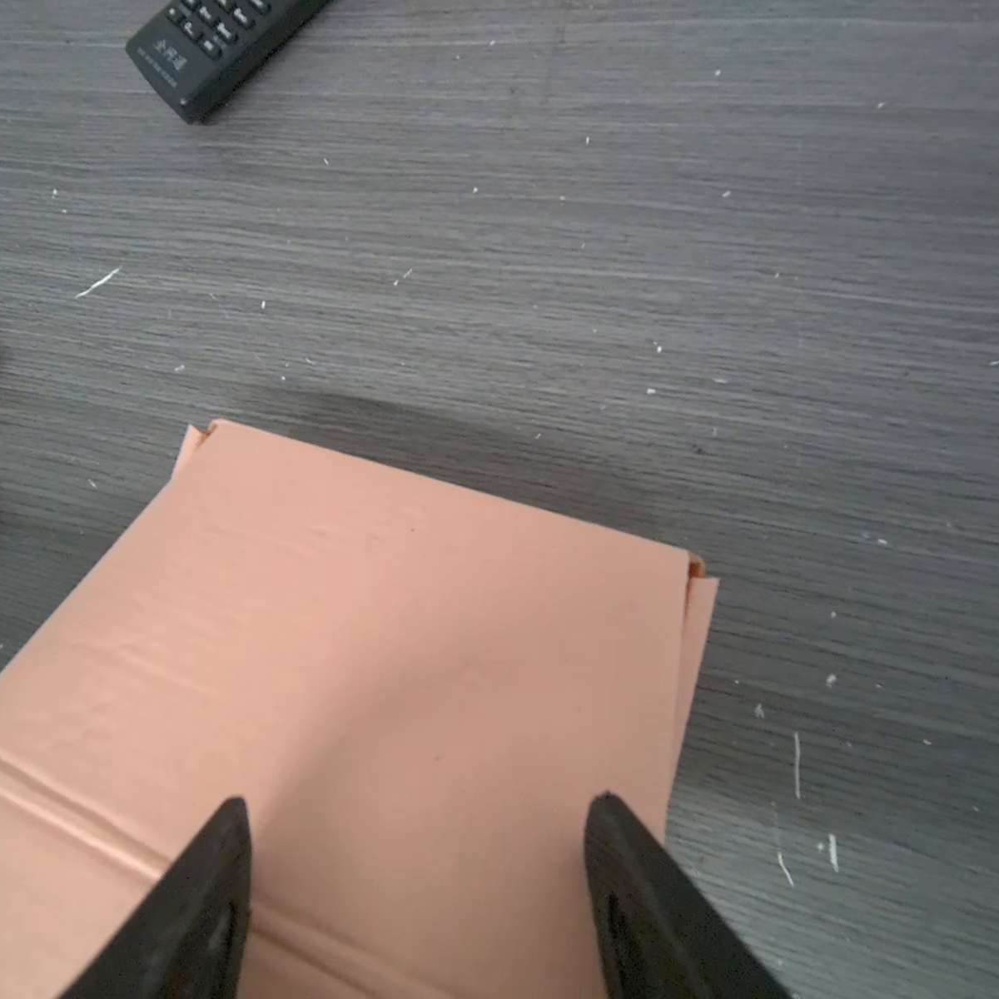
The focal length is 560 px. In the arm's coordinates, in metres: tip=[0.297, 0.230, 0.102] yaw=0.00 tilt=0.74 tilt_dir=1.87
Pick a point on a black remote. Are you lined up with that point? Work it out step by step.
Black remote: pixel (206, 43)
Going straight down, the gripper lands at: (435, 803)
Gap right in the image ≈ -0.101 m
Gap up in the image ≈ 0.252 m
Image right, in the arm's axes = (cos(yaw), sin(yaw)) = (cos(0.00), sin(0.00)) = (1.000, 0.000)
Image up, in the arm's axes = (-sin(yaw), cos(yaw)) = (0.000, 1.000)
Move = gap right × image right + gap up × image up = -0.101 × (1.000, 0.000) + 0.252 × (0.000, 1.000) = (-0.101, 0.252) m
Target = tip + move = (0.297, 0.230) + (-0.101, 0.252) = (0.196, 0.482) m
Distance to move = √((-0.101)² + 0.252²) = 0.271 m
Lined up (within 0.02 m)? 0.271 ≥ 0.02, so no
